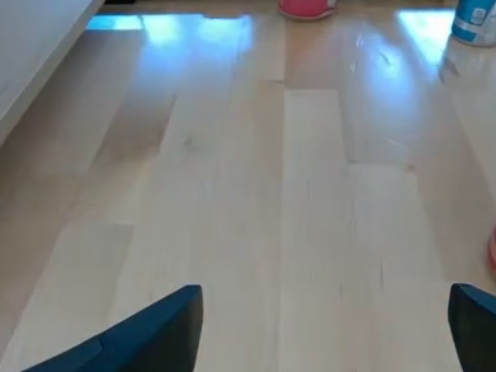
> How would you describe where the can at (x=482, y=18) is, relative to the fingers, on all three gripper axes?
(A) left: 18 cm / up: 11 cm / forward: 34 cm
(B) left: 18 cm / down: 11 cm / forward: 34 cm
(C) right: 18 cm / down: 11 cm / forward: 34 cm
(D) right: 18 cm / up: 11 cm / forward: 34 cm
D
